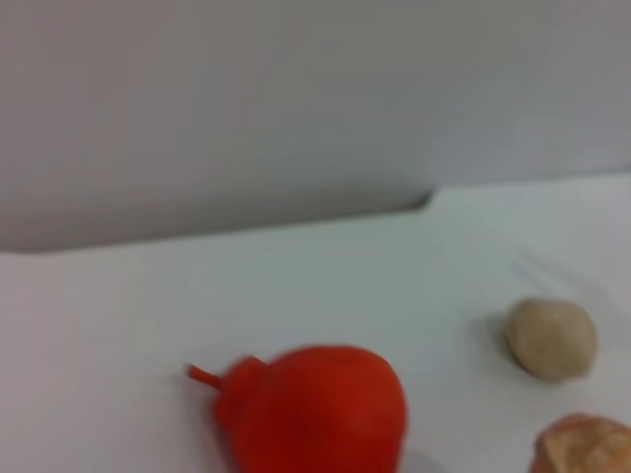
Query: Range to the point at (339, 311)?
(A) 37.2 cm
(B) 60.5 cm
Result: A
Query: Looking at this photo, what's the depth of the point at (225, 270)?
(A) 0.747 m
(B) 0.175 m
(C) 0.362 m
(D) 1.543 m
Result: C
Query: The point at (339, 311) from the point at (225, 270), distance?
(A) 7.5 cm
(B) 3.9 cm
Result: A
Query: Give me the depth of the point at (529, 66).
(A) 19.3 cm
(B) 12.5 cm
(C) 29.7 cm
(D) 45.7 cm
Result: D
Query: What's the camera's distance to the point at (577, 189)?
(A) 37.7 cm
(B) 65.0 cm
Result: B
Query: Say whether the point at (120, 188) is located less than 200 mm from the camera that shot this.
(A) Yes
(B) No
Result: B
